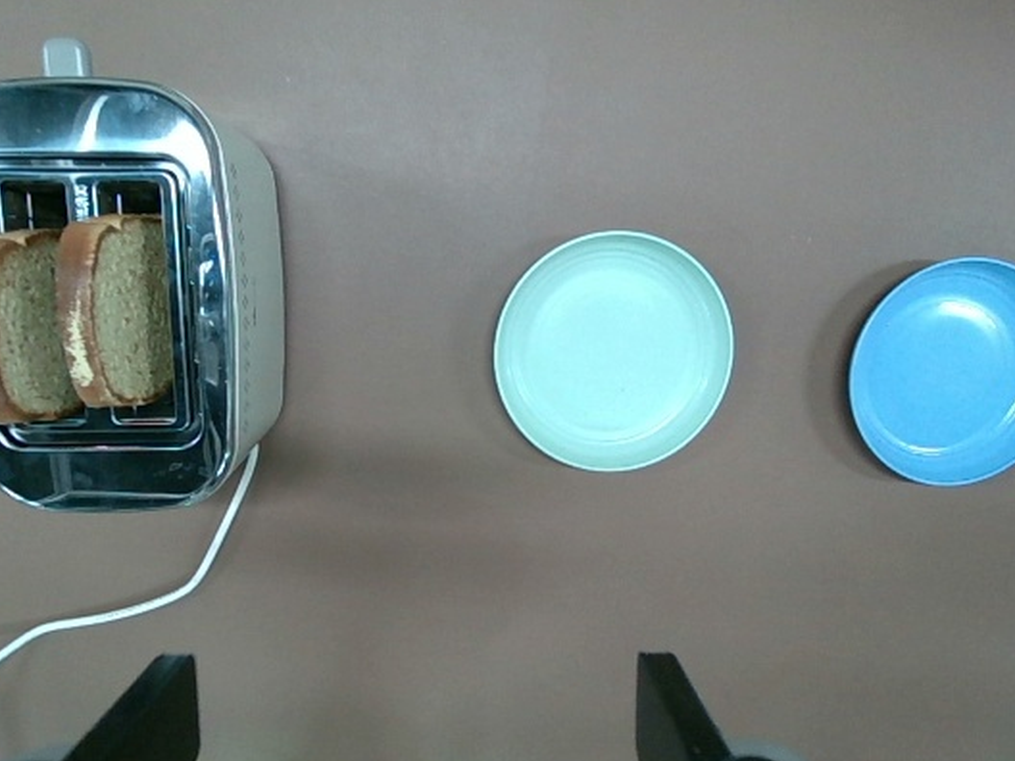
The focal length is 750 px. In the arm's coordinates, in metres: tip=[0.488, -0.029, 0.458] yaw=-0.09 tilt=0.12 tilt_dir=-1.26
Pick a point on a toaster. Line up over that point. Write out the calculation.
Toaster: pixel (66, 147)
Spot straight below the gripper: (427, 349)
Gap right in the image ≈ -0.192 m
Gap up in the image ≈ 0.146 m
Image right, in the arm's axes = (cos(yaw), sin(yaw)) = (cos(-0.09), sin(-0.09)) = (0.996, -0.090)
Image up, in the arm's axes = (-sin(yaw), cos(yaw)) = (0.090, 0.996)
Move = gap right × image right + gap up × image up = -0.192 × (0.996, -0.090) + 0.146 × (0.090, 0.996) = (-0.178, 0.163) m
Goal = tip + move = (0.488, -0.029) + (-0.178, 0.163) = (0.310, 0.134) m
Distance to move = √((-0.178)² + 0.163²) = 0.241 m
Lined up before moving (within 0.02 m)? 0.241 ≥ 0.02, so no
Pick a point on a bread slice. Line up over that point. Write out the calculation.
Bread slice: pixel (6, 339)
Spot straight below the gripper: (427, 349)
Gap right in the image ≈ -0.218 m
Gap up in the image ≈ 0.046 m
Image right, in the arm's axes = (cos(yaw), sin(yaw)) = (cos(-0.09), sin(-0.09)) = (0.996, -0.090)
Image up, in the arm's axes = (-sin(yaw), cos(yaw)) = (0.090, 0.996)
Move = gap right × image right + gap up × image up = -0.218 × (0.996, -0.090) + 0.046 × (0.090, 0.996) = (-0.213, 0.065) m
Goal = tip + move = (0.488, -0.029) + (-0.213, 0.065) = (0.275, 0.036) m
Distance to move = √((-0.213)² + 0.065²) = 0.223 m
Lined up before moving (within 0.02 m)? 0.223 ≥ 0.02, so no
